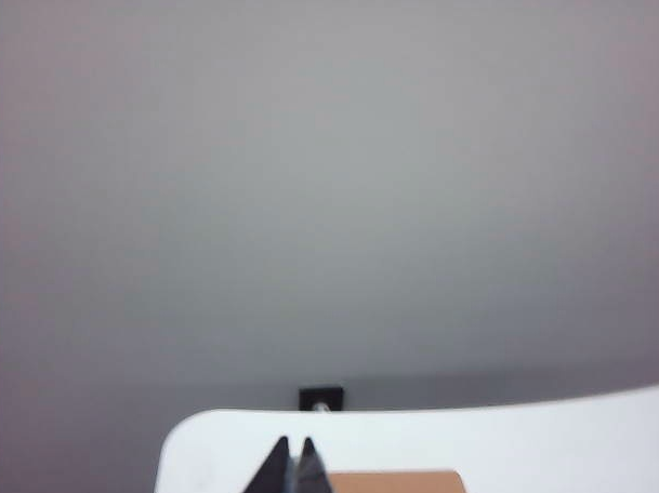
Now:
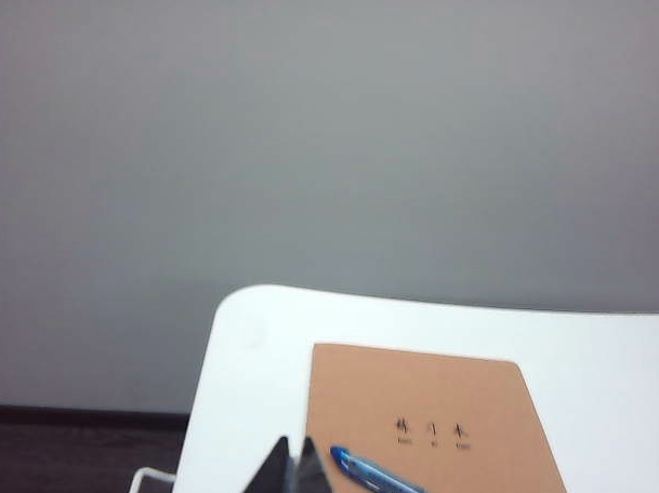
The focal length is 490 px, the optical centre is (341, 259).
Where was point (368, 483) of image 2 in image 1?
out of view
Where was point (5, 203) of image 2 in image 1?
out of view
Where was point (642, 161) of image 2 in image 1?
[559, 240]
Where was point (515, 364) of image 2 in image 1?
[455, 472]
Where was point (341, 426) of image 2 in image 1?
out of view
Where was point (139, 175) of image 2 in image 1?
[82, 287]
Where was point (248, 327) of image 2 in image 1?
[196, 462]
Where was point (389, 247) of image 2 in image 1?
[337, 333]
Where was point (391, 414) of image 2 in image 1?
out of view
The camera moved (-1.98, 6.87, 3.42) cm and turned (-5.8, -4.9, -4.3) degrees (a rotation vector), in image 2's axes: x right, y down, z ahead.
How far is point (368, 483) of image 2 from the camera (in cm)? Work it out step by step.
Match in image 1: out of view, so can't triangulate
Estimated depth ~ 31.8 cm
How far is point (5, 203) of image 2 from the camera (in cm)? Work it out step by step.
Match in image 1: out of view, so can't triangulate
Estimated depth ~ 80.5 cm
